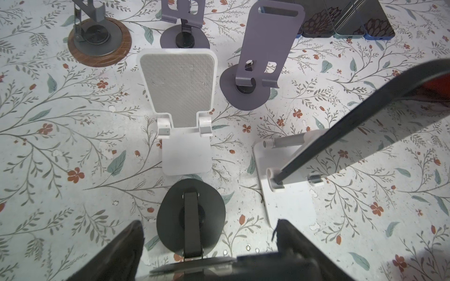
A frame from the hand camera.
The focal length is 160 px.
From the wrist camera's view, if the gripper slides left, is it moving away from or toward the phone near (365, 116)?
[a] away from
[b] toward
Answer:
[a] away from
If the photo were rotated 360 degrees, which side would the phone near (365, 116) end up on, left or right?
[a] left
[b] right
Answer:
[b] right
